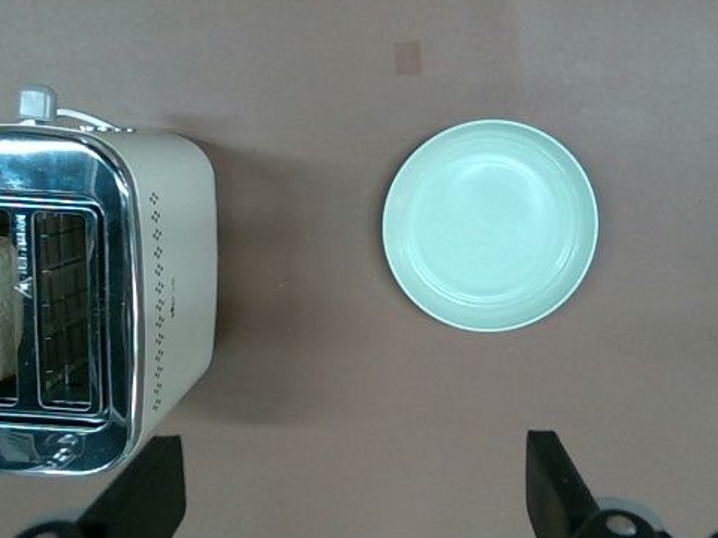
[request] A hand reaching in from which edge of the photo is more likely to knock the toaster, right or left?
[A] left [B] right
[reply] [A] left
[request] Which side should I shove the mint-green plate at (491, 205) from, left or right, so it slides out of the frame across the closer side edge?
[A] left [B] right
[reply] [A] left
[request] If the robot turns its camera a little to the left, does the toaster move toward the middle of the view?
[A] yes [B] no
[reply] [A] yes
